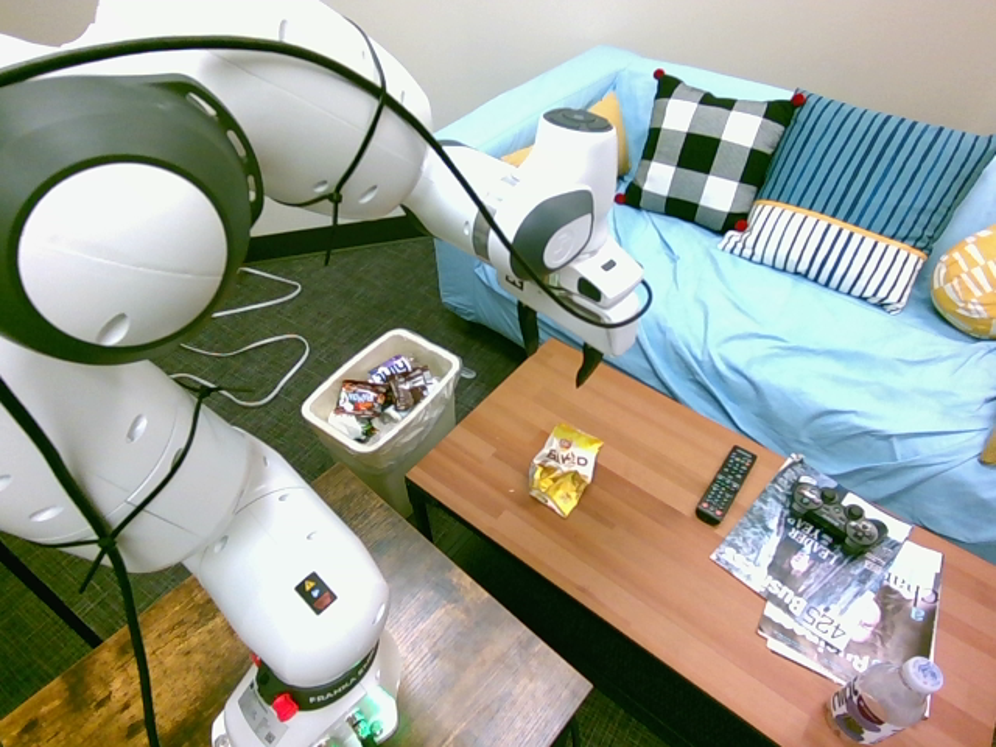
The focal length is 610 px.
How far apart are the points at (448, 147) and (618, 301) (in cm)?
24.0
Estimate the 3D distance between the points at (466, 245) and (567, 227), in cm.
10.1
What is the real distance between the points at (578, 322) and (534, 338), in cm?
11.6
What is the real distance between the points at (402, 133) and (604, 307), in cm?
36.1
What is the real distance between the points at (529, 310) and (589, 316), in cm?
11.2
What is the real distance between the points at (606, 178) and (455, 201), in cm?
15.0
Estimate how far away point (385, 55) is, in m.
0.345
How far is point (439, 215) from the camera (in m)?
0.590
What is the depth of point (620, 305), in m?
0.663
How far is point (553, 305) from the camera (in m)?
0.738
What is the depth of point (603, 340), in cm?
70.4
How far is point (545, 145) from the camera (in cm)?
56.1
